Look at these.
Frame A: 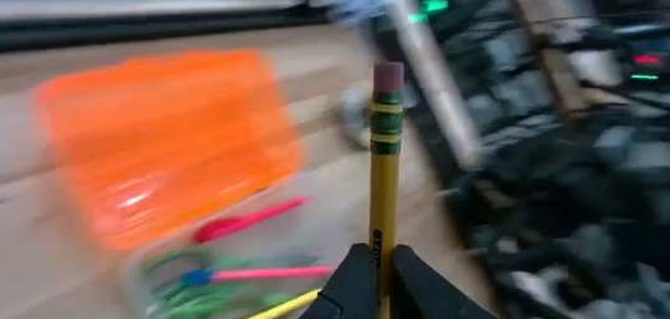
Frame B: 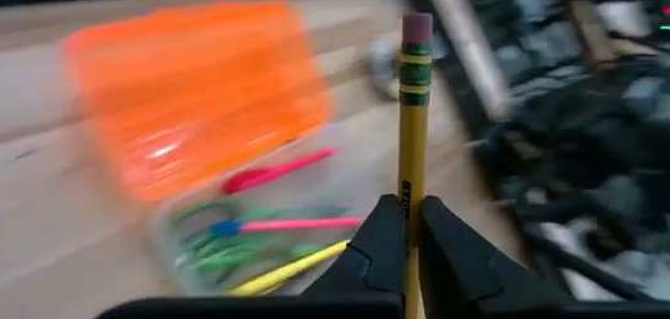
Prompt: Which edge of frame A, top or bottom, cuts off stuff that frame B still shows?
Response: Bottom

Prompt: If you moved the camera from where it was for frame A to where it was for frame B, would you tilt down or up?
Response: Down

